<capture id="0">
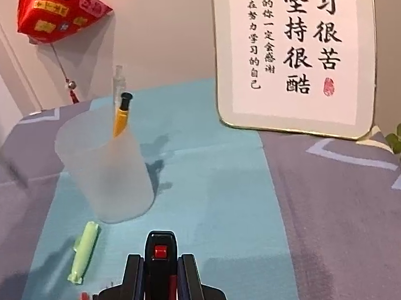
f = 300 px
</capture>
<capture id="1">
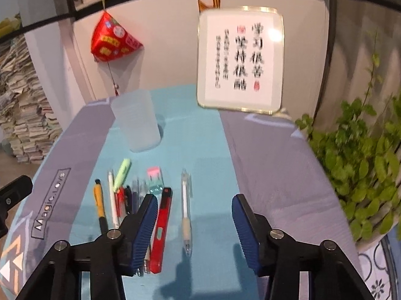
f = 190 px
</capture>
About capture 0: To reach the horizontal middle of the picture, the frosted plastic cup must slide right.
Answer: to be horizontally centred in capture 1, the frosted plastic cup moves right.
